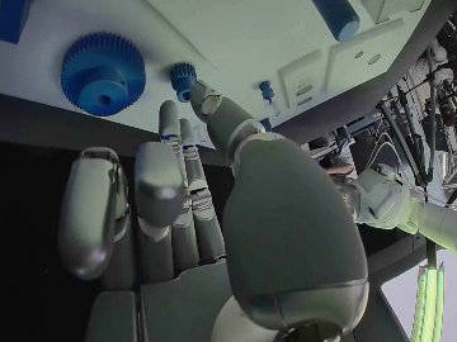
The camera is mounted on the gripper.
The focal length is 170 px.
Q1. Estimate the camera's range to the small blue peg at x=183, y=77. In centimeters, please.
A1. The camera is 12.3cm from the small blue peg at x=183, y=77.

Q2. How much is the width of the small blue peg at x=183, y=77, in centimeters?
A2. About 2.0cm across.

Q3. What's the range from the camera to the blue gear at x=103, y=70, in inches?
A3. Looks like 3.2in.

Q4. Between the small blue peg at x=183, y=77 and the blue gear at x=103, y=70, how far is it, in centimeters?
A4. Approximately 5.9cm.

